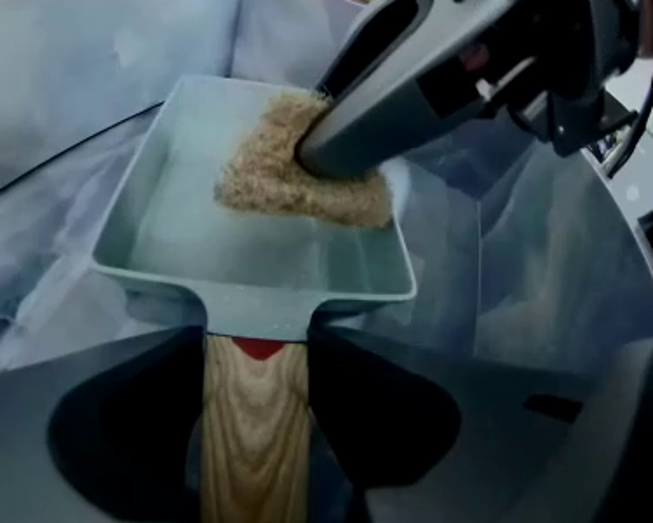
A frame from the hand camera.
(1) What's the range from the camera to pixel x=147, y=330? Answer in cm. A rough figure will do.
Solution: Approximately 12 cm
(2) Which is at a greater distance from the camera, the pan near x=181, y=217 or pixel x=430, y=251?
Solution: Pixel x=430, y=251
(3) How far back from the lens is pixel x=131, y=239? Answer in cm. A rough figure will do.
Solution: Approximately 13 cm
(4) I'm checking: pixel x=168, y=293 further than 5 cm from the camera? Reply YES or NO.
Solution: YES
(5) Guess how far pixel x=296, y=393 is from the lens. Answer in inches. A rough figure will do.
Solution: Approximately 4 in
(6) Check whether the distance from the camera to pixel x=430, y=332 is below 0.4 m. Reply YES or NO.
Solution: YES
